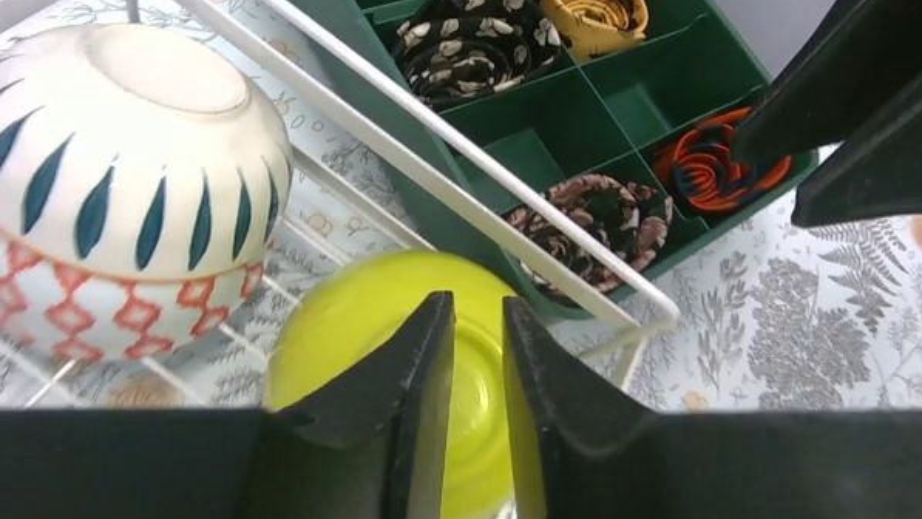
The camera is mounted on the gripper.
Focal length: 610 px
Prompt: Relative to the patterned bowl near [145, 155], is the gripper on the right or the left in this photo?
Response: right

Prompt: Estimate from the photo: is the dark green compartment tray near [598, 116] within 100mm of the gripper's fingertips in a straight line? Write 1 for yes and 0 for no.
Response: 0

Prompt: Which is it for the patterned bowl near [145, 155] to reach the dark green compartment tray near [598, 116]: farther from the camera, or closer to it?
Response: farther

